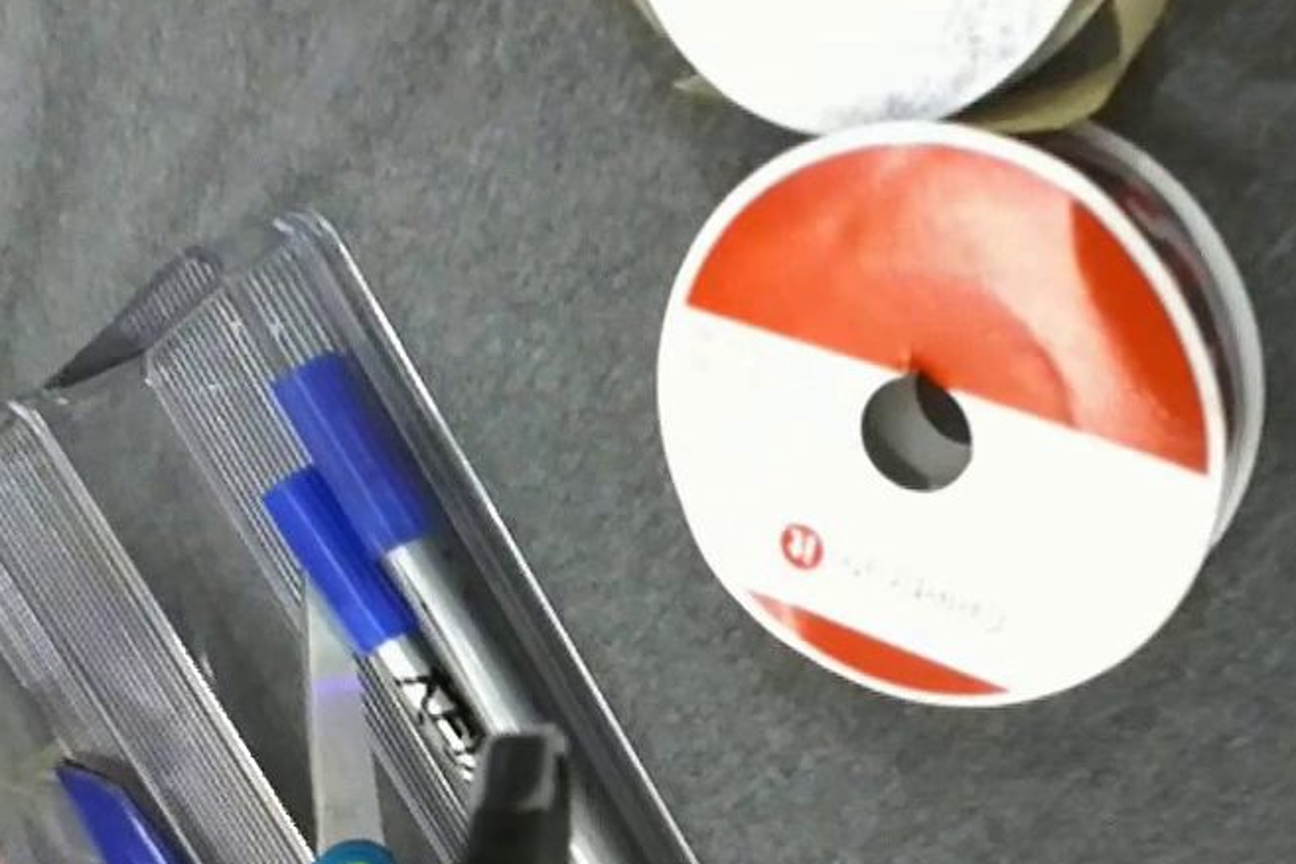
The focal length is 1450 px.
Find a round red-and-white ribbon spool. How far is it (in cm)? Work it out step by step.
Pixel: (1007, 474)
Edges: (657, 414), (1263, 414)
Size in pixels = 1263 - 657 = 606 px
Physical size ≈ 10.4 cm
Depth = focal length · physical size / size in pixels = 1450 · 10.4 / 606 = 24.9 cm
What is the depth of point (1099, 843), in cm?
29.0
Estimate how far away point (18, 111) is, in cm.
37.3
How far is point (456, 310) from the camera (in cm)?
32.1
